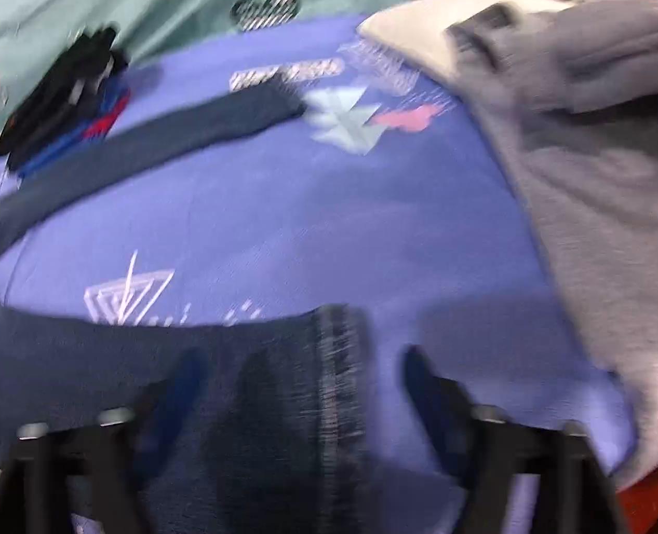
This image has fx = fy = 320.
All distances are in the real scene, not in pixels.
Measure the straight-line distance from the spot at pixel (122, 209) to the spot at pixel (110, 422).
0.297 m

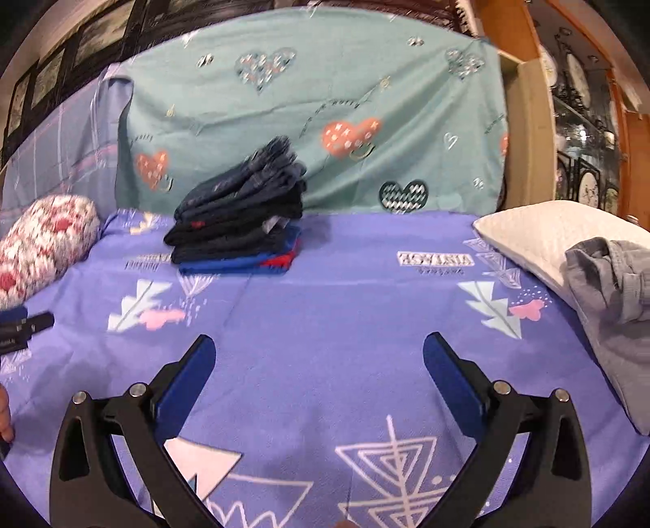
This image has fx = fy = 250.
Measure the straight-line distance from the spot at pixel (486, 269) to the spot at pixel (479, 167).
0.403 m

